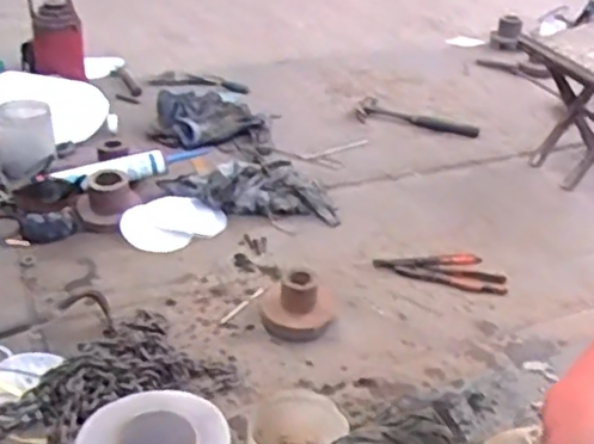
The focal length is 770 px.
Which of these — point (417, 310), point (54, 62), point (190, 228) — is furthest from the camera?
point (54, 62)

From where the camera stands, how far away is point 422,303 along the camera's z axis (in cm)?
137.4

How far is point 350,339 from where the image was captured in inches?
50.07

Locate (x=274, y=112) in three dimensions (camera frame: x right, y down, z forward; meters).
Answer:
(-0.063, -0.307, 2.154)

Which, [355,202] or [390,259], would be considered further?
[355,202]

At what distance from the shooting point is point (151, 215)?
157.4 centimetres

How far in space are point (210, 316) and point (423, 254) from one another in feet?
1.427

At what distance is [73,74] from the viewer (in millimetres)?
2328

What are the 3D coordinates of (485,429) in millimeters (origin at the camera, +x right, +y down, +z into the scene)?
(263, 288, 1082)

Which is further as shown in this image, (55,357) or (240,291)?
(240,291)

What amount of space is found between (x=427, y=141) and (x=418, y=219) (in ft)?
1.562

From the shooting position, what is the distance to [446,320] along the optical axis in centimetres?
133.7

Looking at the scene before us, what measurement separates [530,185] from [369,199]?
0.406 metres

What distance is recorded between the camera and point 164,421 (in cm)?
74.1

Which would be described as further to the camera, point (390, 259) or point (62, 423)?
point (390, 259)

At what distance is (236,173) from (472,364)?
2.117ft

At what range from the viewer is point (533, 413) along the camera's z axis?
1.093m

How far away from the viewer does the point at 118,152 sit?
1.724m

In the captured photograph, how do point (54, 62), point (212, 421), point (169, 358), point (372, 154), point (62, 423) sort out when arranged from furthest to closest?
point (54, 62) → point (372, 154) → point (169, 358) → point (62, 423) → point (212, 421)

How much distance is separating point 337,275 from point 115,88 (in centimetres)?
124.5

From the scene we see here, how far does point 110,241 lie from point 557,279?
0.845 metres

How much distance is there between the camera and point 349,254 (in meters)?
1.469

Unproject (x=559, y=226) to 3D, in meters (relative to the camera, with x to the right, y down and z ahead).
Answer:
(0.550, 0.009, 1.601)
